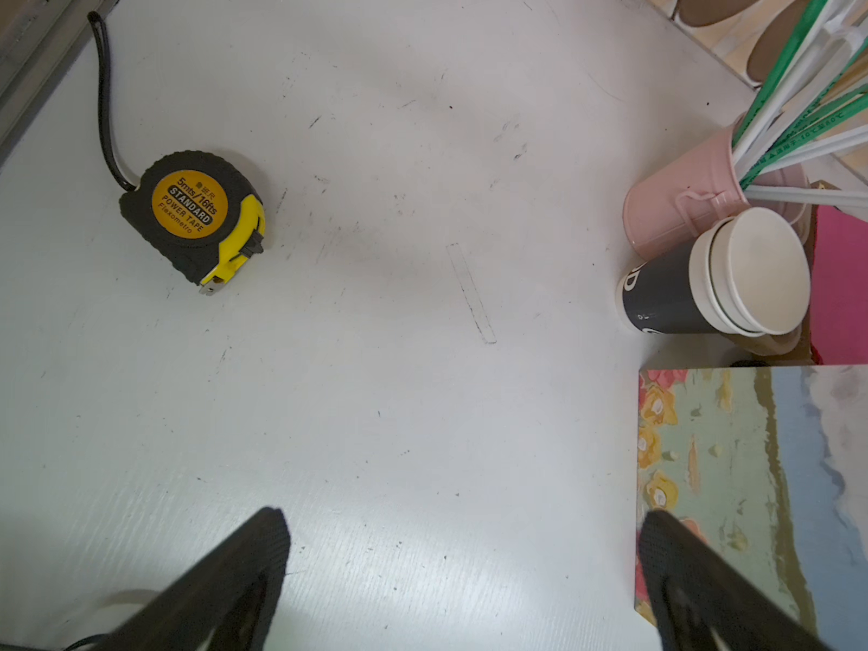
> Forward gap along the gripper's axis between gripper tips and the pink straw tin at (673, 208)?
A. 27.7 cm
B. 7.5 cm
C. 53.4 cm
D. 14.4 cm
A
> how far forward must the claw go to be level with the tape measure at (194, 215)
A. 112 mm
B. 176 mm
B
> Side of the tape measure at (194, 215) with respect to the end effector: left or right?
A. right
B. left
B
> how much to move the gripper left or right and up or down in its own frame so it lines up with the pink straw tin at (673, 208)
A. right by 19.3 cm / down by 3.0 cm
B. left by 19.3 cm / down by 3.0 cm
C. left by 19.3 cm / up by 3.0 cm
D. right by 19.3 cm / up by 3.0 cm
D
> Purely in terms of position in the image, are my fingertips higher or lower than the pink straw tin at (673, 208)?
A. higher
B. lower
B
